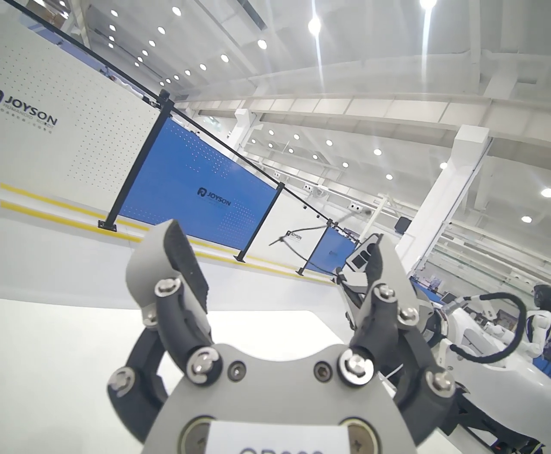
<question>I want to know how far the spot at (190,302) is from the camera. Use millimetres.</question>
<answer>around 80 mm</answer>
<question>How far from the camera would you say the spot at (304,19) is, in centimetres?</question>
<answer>around 377.3 cm</answer>
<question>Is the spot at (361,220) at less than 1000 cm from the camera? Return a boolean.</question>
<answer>true</answer>
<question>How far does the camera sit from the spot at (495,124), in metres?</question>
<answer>around 3.165 m</answer>
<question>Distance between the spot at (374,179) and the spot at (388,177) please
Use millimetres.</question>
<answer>around 359 mm</answer>
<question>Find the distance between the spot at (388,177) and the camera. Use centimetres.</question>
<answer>around 590.3 cm</answer>
